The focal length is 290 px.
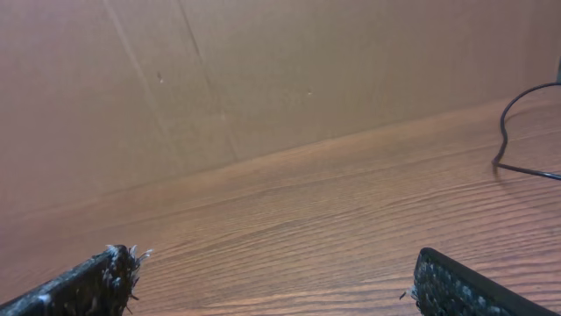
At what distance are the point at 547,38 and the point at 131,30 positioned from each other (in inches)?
31.07

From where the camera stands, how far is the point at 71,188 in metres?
0.726

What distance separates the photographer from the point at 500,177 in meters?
0.370

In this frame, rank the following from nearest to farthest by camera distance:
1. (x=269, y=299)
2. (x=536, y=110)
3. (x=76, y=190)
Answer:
(x=269, y=299) < (x=536, y=110) < (x=76, y=190)

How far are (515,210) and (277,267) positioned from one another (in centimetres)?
28.0

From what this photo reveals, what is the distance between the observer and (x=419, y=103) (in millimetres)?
588

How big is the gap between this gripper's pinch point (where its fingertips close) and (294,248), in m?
0.283

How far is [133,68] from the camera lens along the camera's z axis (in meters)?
0.589

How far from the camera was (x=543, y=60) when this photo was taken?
0.540m

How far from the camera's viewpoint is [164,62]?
58.1cm

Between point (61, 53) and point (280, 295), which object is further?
point (61, 53)

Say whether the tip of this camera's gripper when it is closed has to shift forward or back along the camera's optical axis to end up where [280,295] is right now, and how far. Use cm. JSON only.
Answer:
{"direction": "forward", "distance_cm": 21.3}

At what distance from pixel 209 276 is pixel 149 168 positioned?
41.6 cm

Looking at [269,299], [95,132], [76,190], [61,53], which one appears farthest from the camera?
[76,190]

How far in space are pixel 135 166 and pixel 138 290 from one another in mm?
383

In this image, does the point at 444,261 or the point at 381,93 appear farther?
the point at 381,93

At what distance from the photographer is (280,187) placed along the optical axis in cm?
50.8

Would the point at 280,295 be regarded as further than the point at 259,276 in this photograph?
No

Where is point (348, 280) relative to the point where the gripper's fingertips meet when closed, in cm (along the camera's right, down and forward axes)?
(7.5, 9.6, 20.5)

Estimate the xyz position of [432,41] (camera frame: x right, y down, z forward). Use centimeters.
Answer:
(29.4, -21.8, 53.7)

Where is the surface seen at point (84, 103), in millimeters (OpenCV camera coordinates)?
(-430, -119, 626)

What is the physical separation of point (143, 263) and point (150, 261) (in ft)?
0.039

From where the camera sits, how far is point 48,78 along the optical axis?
60.6 cm

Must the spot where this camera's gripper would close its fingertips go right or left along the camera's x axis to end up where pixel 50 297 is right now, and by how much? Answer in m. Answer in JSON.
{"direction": "left", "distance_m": 0.049}

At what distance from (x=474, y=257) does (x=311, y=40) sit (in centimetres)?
44.0

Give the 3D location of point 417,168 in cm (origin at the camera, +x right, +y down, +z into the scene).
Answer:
(21.8, 1.8, 44.2)

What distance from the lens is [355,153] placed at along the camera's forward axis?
0.542 metres
